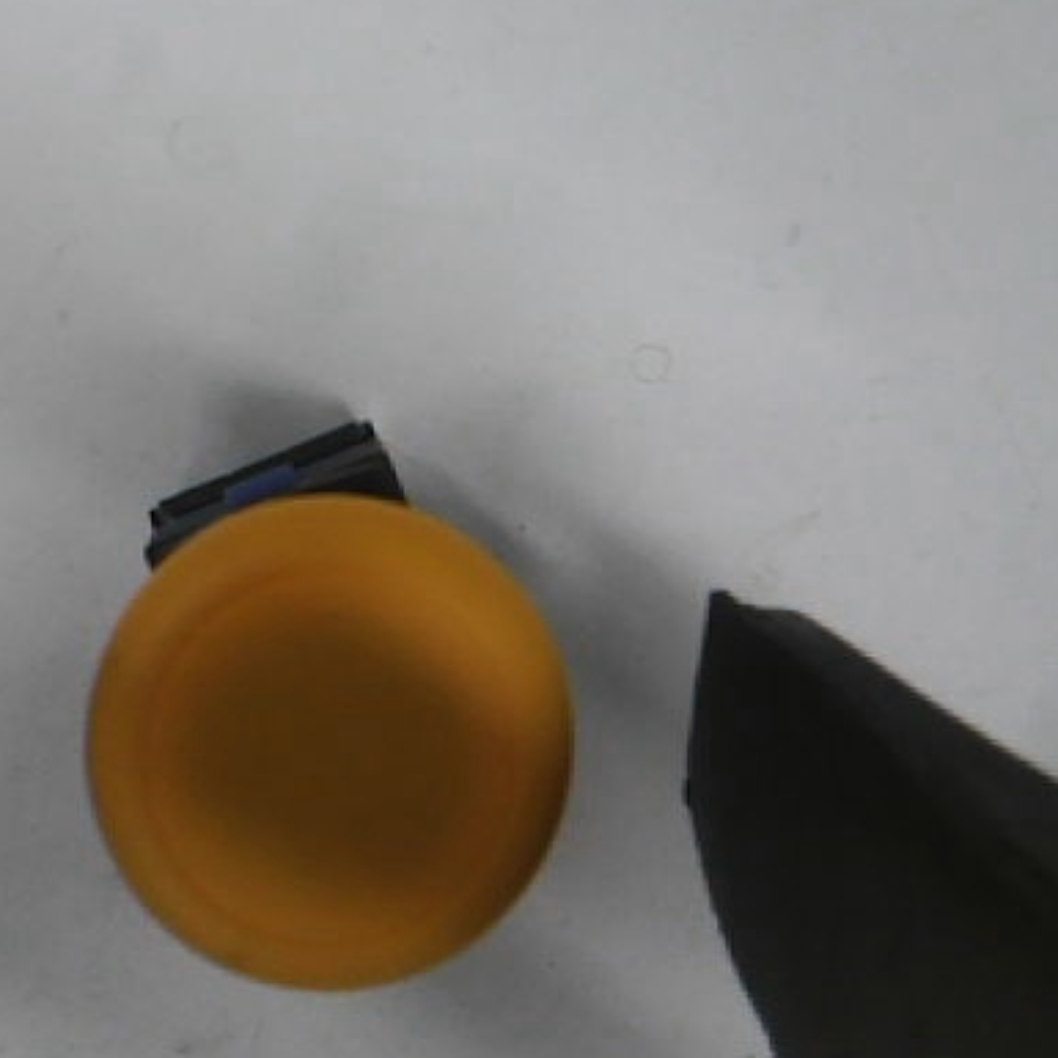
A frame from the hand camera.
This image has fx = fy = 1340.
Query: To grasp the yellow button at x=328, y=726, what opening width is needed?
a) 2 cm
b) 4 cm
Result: b) 4 cm
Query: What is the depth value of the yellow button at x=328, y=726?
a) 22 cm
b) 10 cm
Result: b) 10 cm
